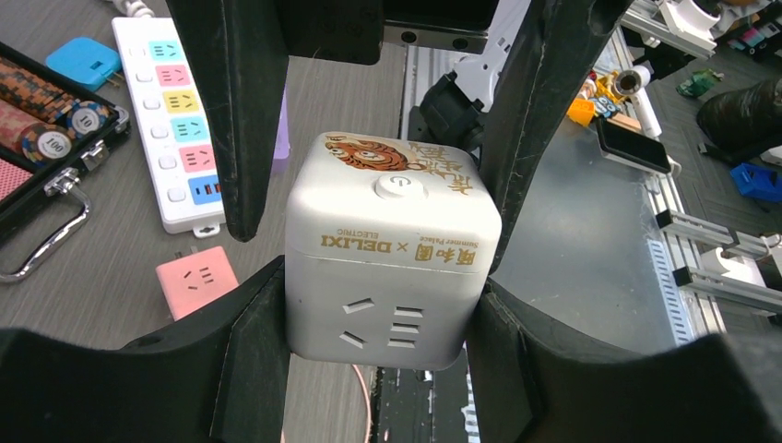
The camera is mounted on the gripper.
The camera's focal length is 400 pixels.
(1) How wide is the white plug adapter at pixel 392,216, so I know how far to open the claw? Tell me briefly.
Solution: Best guess: 5.4 centimetres.
